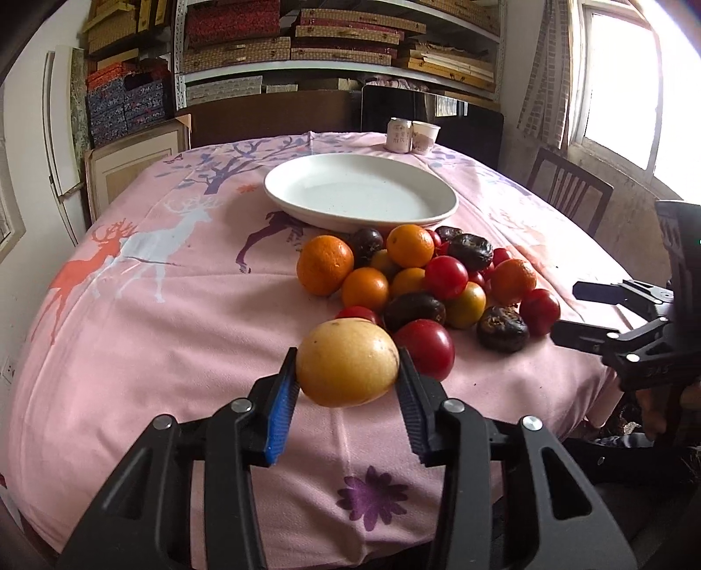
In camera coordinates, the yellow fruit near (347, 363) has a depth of 0.095 metres.
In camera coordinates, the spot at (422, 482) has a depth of 0.103 metres.
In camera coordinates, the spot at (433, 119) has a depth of 1.219 metres.
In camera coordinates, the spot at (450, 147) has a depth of 1.335 metres.
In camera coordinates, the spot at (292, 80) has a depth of 1.106 metres.
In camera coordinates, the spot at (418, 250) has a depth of 0.200 metres.
